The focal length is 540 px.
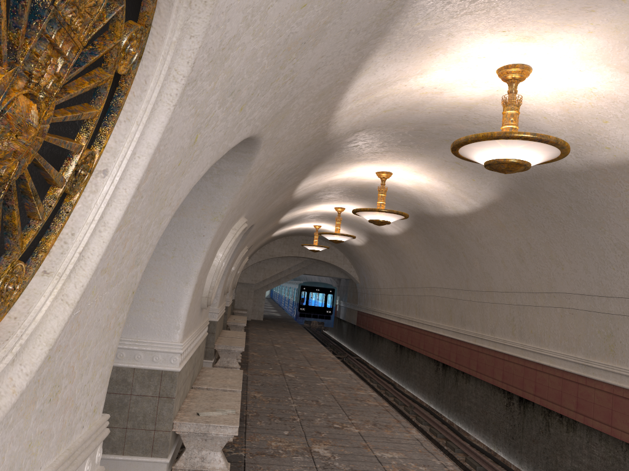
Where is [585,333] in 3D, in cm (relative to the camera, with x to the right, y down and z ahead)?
(400, 145, 804)

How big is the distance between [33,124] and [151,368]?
449cm

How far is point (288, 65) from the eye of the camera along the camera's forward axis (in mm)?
2784

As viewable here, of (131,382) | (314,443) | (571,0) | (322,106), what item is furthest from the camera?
(314,443)

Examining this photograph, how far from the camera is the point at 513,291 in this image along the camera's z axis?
33.2 feet

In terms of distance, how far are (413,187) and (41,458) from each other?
9.29m

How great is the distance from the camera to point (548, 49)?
14.8 ft

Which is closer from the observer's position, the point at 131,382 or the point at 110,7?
the point at 110,7

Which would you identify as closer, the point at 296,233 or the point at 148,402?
the point at 148,402

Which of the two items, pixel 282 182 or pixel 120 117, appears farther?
pixel 282 182

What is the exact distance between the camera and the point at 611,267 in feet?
23.6

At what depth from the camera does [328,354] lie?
1547 centimetres

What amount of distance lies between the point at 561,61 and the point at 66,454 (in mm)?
4651

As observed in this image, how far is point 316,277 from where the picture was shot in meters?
38.9

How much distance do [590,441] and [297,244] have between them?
55.5 feet

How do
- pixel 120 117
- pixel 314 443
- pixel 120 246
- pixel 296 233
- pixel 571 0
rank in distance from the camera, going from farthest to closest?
1. pixel 296 233
2. pixel 314 443
3. pixel 571 0
4. pixel 120 246
5. pixel 120 117

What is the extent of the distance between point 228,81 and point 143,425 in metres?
3.86

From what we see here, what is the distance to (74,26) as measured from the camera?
2.83 ft

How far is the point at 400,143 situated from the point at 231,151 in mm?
4053

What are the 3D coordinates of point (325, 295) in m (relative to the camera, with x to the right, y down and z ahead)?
(0.63, 3.31, 30.06)

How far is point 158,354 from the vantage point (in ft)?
16.4

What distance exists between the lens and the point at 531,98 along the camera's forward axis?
5503 mm

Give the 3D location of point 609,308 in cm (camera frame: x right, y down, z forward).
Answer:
(403, 100, 744)
